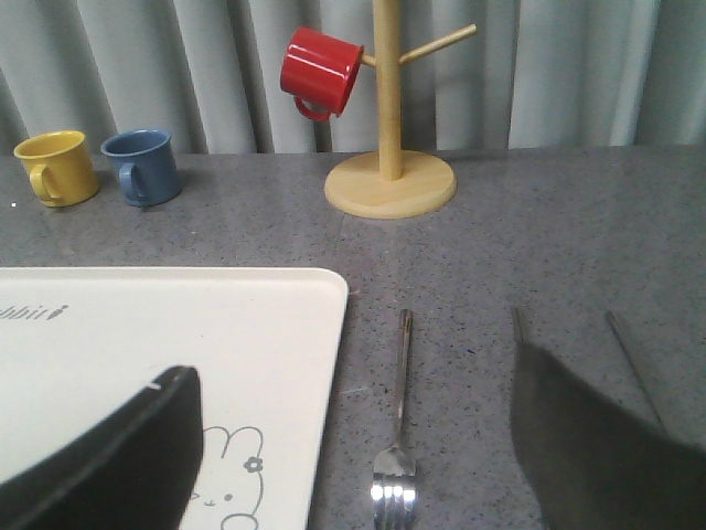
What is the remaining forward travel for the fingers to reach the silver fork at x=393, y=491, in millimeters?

145 mm

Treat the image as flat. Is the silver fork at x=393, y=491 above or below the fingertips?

below

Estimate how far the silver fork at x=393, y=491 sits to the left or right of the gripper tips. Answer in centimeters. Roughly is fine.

right by 2 cm

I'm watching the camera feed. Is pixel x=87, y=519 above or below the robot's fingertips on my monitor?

below

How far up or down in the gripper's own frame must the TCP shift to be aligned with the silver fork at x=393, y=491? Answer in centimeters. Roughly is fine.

down by 16 cm

